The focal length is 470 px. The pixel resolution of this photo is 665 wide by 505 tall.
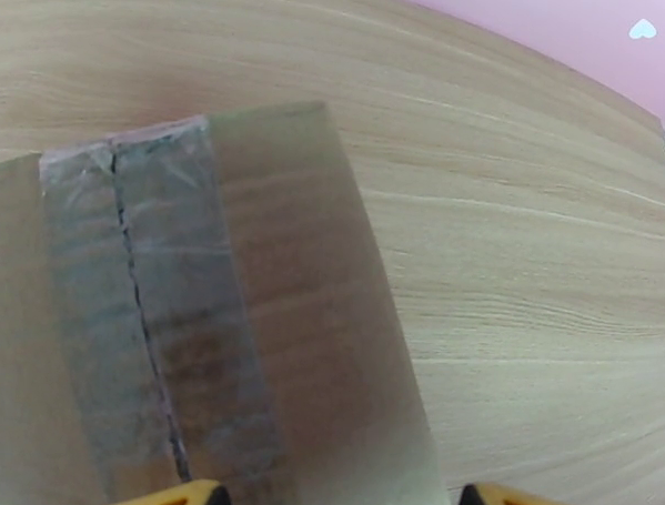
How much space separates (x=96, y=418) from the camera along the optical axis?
0.315ft

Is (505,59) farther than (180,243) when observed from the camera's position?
Yes

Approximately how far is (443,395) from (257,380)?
8.89 inches

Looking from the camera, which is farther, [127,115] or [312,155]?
[127,115]

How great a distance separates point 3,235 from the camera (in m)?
0.10

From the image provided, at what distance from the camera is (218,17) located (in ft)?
1.06

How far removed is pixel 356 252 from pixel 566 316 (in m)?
0.31

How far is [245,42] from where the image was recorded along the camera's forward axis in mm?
324

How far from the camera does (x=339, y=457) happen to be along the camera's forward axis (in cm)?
11.4

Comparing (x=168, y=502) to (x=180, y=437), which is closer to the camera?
(x=168, y=502)

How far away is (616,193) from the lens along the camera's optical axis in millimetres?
429

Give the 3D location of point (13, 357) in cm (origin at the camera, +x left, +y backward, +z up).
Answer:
(7.9, -9.2, -2.5)

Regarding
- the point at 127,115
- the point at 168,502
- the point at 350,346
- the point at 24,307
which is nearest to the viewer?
the point at 168,502

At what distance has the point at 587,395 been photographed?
13.81 inches

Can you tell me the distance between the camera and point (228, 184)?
0.395ft

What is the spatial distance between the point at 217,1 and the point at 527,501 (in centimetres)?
37.9

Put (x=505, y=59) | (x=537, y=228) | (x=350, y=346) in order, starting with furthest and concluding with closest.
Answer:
(x=505, y=59) > (x=537, y=228) > (x=350, y=346)

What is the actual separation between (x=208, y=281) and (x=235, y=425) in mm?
36

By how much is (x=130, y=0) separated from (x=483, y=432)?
1.409 feet

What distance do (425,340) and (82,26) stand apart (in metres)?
0.35

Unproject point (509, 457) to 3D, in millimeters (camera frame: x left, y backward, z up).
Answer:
(-134, -311, -155)

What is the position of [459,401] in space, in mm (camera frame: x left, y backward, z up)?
(-89, -308, -104)

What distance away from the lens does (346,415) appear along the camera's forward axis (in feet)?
0.39
